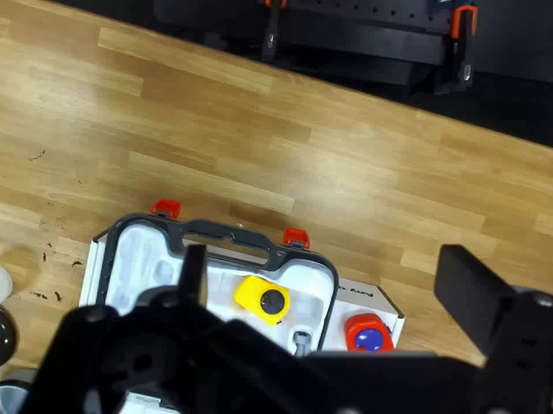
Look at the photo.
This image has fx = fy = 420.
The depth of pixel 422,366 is 10 cm.
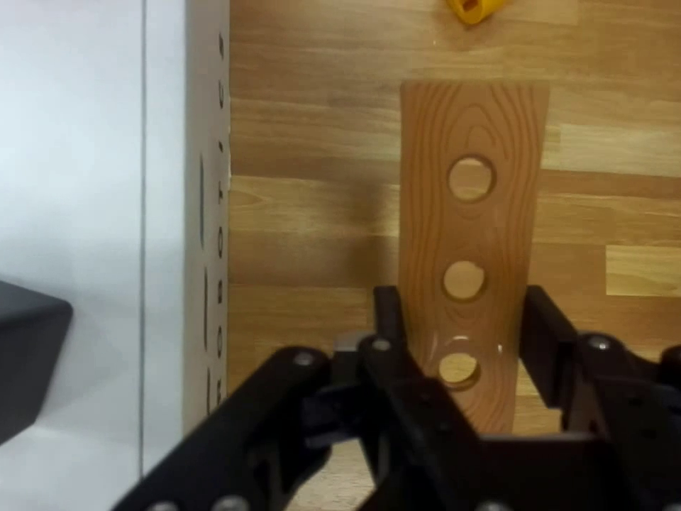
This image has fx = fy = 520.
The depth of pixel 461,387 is 17 cm.
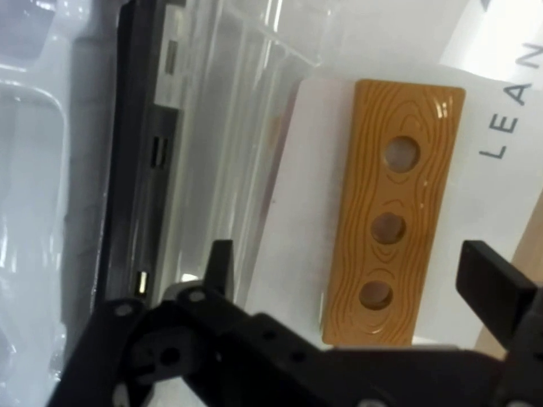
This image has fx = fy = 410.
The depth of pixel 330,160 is 17 cm.
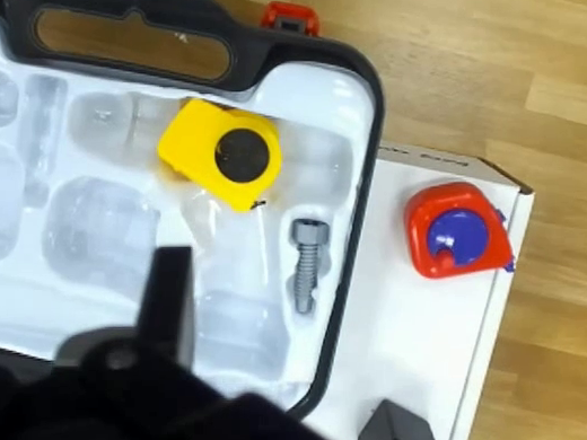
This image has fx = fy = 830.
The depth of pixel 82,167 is 45 cm.
